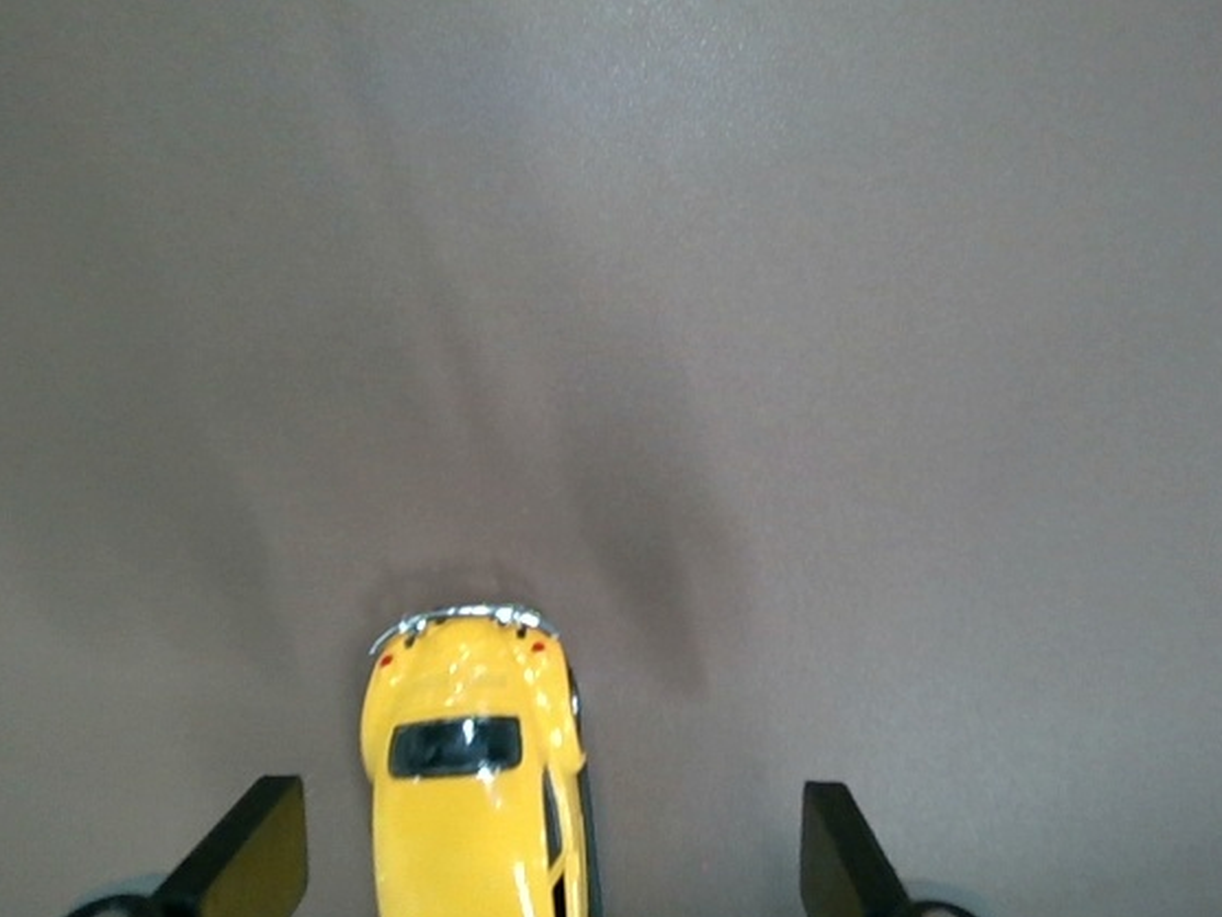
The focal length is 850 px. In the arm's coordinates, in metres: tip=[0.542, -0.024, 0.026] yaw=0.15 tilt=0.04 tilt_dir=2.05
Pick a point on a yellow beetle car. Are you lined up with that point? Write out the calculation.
Yellow beetle car: pixel (485, 841)
Going straight down, the gripper lands at: (563, 790)
Offset right in the image ≈ -0.014 m
Offset up in the image ≈ -0.006 m
Image right, in the arm's axes = (cos(yaw), sin(yaw)) = (cos(0.15), sin(0.15)) = (0.989, 0.149)
Image up, in the arm's axes = (-sin(yaw), cos(yaw)) = (-0.149, 0.989)
Move = offset right × image right + offset up × image up = -0.014 × (0.989, 0.149) + (-0.006) × (-0.149, 0.989) = (-0.013, -0.008) m
Target = tip + move = (0.542, -0.024) + (-0.013, -0.008) = (0.529, -0.032) m
Distance to move = √((-0.013)² + (-0.008)²) = 0.015 m
Lined up (within 0.02 m)? 0.015 < 0.02, so yes
